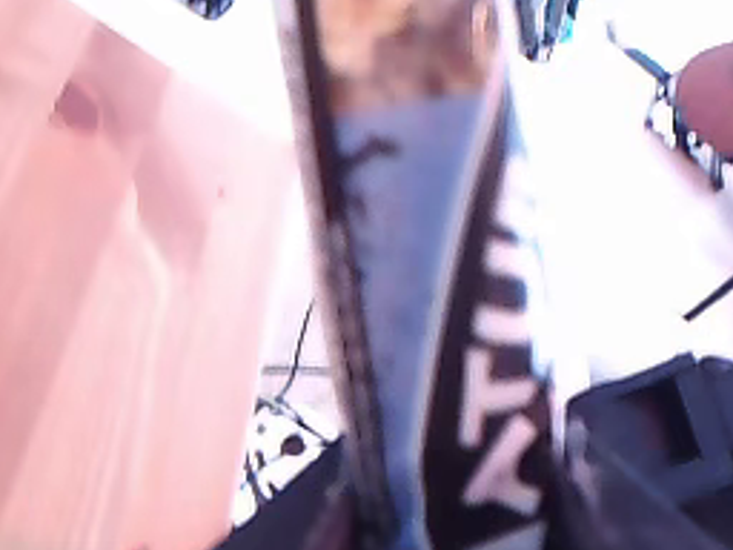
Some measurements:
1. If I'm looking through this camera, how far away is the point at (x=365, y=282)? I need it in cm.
Estimated at 11.3 centimeters.
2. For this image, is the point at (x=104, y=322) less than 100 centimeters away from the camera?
Yes.
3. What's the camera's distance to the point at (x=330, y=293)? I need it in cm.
The camera is 11.4 centimeters from the point at (x=330, y=293).
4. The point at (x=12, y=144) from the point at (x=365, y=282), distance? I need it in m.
0.489 meters or so.
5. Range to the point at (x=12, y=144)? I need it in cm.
Estimated at 57.3 centimeters.
